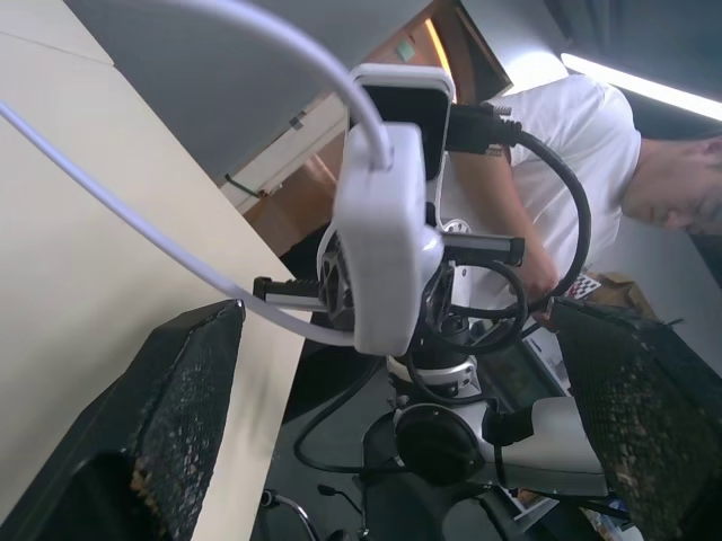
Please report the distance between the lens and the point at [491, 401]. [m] 0.360
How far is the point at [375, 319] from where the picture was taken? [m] 0.092
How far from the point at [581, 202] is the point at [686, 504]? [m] 0.175
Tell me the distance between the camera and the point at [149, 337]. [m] 0.073
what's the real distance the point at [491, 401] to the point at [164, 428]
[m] 0.338
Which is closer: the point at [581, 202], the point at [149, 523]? point at [149, 523]
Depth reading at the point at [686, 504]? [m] 0.062
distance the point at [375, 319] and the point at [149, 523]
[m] 0.051
